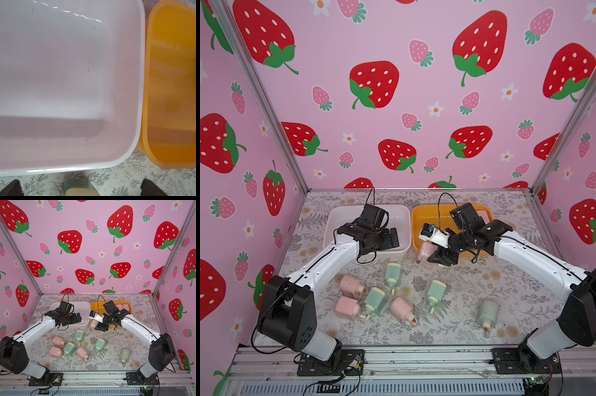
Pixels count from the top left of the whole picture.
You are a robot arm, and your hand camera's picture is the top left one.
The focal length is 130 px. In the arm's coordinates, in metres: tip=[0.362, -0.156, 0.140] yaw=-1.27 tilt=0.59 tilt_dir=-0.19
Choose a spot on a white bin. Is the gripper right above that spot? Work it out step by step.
White bin: at (24, 74)
Spot straight below the gripper: (68, 159)
Offset right in the image ≈ -0.058 m
Offset up in the image ≈ 0.113 m
Image right, in the arm's axes = (cos(yaw), sin(yaw)) = (cos(-1.27), sin(-1.27)) = (0.296, -0.955)
Image up, in the arm's axes = (-sin(yaw), cos(yaw)) = (0.955, 0.296)
Move = offset right · image right + offset up · image up = -0.058 · (0.296, -0.955) + 0.113 · (0.955, 0.296) = (0.091, 0.089) m
Target = tip + move = (0.362, -0.156) + (0.091, 0.089) = (0.453, -0.067) m
Length of the move = √(0.091² + 0.089²) = 0.127 m
Lined up (within 0.02 m)? 0.127 ≥ 0.02, so no
